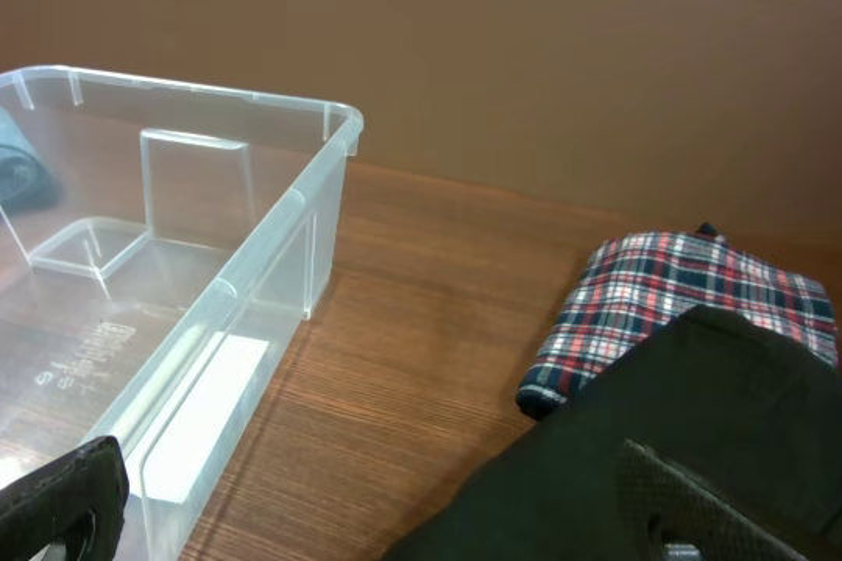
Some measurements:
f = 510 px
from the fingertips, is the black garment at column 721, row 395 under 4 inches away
no
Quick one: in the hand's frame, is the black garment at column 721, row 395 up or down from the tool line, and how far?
down by 3.1 inches
